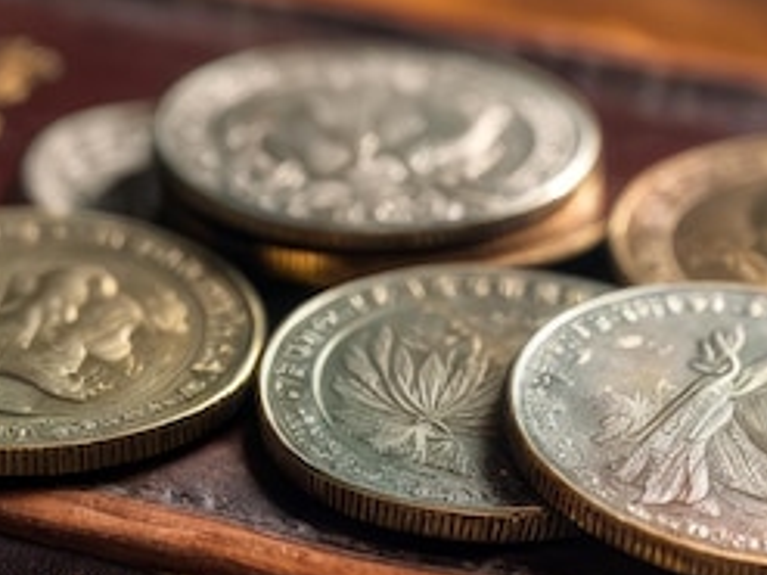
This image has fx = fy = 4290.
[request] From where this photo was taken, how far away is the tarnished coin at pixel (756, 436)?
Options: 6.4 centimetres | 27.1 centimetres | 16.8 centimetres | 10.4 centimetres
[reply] 27.1 centimetres
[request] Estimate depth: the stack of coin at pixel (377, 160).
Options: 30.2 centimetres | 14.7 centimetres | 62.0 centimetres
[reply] 30.2 centimetres
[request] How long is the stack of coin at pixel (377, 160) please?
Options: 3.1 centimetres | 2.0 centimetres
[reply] 3.1 centimetres
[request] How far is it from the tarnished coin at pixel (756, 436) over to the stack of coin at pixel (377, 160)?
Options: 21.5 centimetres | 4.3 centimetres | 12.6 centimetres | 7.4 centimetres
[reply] 4.3 centimetres
